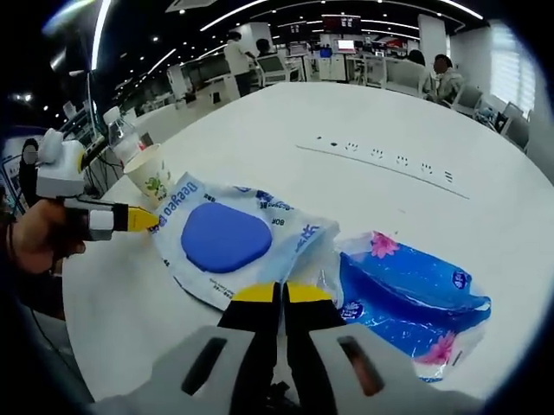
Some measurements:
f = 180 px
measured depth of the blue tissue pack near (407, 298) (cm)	8.5
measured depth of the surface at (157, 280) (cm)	15.6
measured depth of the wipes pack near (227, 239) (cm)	16.6
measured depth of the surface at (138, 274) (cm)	16.3
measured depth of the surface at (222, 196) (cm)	21.5
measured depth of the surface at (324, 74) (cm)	347.6
